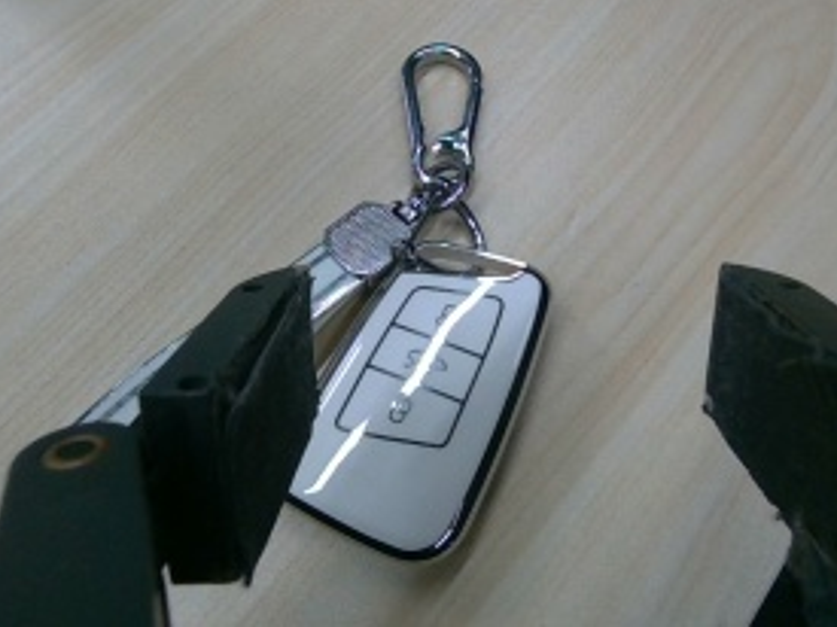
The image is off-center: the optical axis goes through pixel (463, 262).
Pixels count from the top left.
Query: Estimate the offset from the camera to the key fob in meters, expressed along x right, y up, z backward.
Result: (-0.008, -0.026, -0.137)
Query: Locate the silver carabiner in 3D relative to the camera. Output x, y, z in meters, where the axes are x right, y up, z backward.
Result: (-0.005, 0.026, -0.171)
